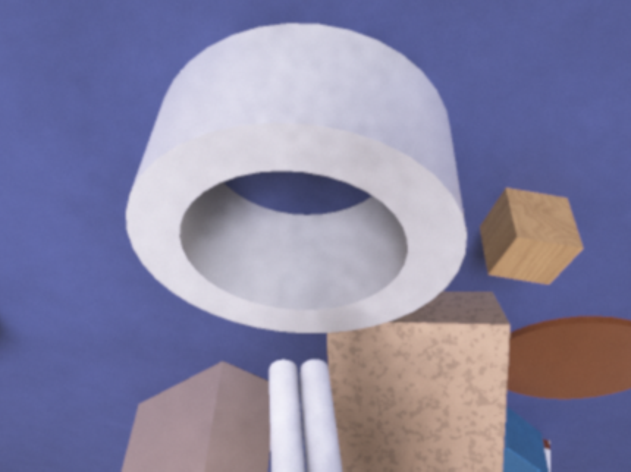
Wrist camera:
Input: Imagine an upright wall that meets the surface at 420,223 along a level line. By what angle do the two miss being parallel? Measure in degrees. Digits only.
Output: 90
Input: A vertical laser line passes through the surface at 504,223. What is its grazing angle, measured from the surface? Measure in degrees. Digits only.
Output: 0
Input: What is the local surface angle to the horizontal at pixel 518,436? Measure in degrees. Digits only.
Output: 90
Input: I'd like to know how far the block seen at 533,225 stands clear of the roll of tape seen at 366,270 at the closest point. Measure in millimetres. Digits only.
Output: 27
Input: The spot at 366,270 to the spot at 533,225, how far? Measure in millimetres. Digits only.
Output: 65
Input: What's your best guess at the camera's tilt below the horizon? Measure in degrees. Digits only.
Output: 38
